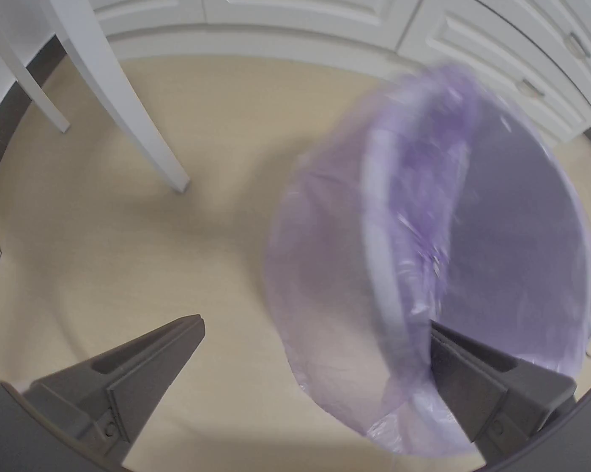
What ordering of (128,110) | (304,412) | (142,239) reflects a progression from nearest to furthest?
1. (128,110)
2. (304,412)
3. (142,239)

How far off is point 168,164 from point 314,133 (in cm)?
25.2

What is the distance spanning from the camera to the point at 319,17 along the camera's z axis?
295 millimetres

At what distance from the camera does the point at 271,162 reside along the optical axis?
34.8 cm

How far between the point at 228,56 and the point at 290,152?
0.311 metres

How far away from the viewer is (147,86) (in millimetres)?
357

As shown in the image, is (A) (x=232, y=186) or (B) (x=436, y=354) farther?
(A) (x=232, y=186)

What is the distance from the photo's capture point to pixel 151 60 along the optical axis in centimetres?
37.2

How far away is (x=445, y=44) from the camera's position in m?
0.294

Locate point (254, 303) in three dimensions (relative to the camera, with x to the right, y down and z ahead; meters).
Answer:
(-0.057, 0.094, 0.298)

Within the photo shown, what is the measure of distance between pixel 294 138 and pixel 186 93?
9.84 inches

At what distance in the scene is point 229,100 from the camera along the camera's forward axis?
368 millimetres

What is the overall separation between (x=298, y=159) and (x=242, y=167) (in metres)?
0.094

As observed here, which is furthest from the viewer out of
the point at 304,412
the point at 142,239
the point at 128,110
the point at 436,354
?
the point at 142,239

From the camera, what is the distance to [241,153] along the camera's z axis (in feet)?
1.135

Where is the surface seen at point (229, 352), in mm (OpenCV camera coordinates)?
(-91, 162, 279)

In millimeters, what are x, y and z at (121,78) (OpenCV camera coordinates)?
(-149, -128, 125)

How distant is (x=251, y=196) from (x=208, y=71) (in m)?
0.323

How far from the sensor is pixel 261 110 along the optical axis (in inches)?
14.55

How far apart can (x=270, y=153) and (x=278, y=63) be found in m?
0.257

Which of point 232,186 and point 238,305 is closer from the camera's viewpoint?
point 238,305

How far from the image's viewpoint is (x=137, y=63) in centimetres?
36.7
